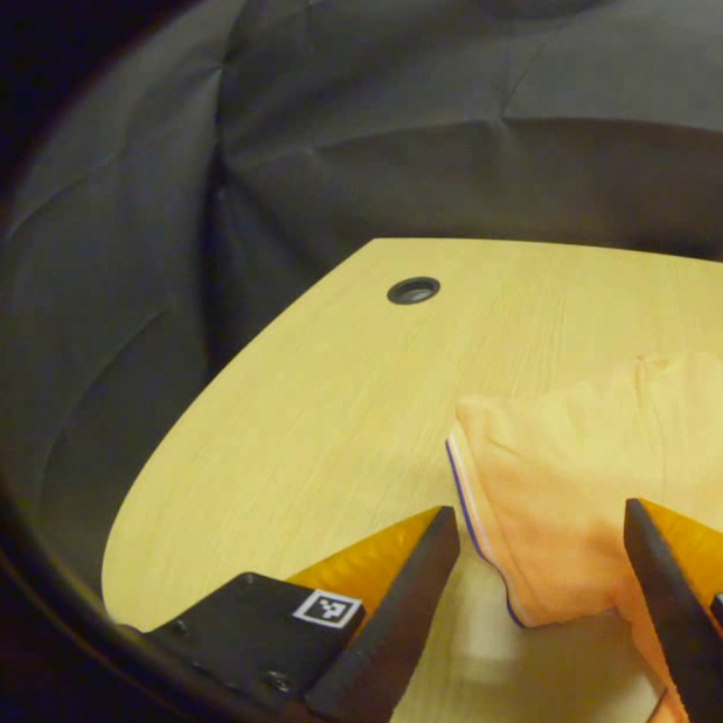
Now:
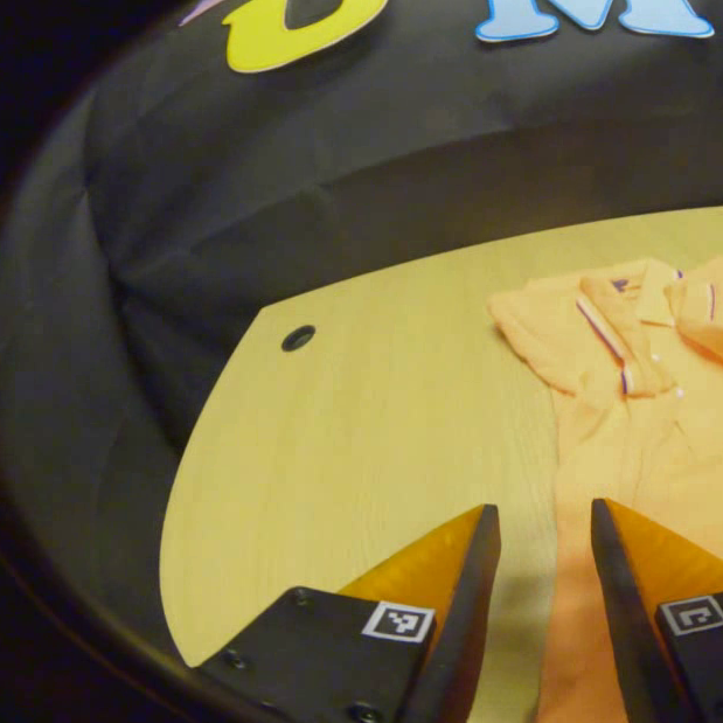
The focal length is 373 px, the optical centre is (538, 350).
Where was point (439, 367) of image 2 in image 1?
[623, 406]
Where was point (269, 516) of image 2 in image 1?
[288, 545]
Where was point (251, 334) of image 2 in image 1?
[352, 264]
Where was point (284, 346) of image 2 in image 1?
[391, 293]
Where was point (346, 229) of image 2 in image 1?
[517, 183]
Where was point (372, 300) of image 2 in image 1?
[525, 277]
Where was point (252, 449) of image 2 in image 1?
[296, 426]
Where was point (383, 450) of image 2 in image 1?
[516, 516]
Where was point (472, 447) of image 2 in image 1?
hidden
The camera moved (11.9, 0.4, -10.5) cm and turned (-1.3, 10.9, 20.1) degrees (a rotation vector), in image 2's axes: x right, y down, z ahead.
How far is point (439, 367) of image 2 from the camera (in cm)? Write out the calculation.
In image 1: (623, 406)
Lens distortion: too large to triangulate
Depth ≈ 36.1 cm
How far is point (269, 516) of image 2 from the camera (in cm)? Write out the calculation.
In image 1: (288, 545)
Lens distortion: too large to triangulate
Depth ≈ 23.4 cm
